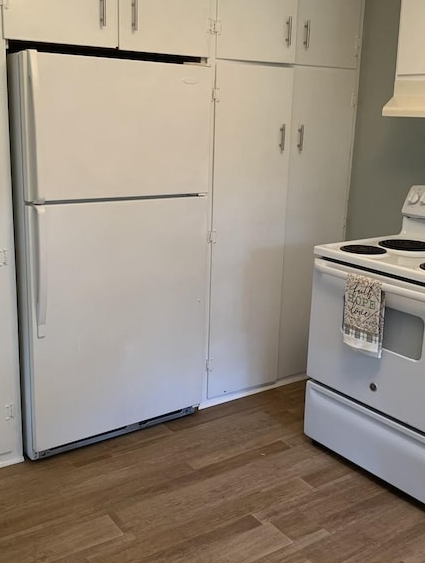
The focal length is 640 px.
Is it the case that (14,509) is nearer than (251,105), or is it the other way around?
(14,509)

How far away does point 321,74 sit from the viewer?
128 inches

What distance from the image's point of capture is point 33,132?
2.36 meters

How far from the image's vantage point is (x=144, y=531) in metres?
2.33

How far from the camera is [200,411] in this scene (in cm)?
325

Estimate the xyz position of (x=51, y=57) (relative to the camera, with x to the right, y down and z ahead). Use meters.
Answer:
(-0.59, -0.82, 2.32)

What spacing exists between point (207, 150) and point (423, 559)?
1840mm

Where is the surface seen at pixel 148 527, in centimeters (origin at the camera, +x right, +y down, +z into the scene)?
(-23, 89, 235)

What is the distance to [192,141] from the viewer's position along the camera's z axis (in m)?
2.79

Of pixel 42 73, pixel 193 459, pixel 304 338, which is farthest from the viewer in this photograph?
pixel 304 338

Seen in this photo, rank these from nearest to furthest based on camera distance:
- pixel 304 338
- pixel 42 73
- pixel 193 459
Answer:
pixel 42 73 → pixel 193 459 → pixel 304 338

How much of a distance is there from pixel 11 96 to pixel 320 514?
1970 millimetres

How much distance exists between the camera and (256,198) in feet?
10.4

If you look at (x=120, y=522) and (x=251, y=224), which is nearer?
(x=120, y=522)

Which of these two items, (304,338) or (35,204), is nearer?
(35,204)

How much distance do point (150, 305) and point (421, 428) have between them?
1.23 metres

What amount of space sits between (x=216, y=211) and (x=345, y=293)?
2.57 ft

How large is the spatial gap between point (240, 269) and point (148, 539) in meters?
1.38

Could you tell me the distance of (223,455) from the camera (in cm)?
285

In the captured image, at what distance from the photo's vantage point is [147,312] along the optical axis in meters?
2.86

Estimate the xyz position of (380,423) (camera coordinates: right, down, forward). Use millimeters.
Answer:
(677, 571, 2602)

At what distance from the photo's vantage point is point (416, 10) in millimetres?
2719

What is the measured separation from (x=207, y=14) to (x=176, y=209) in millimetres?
869
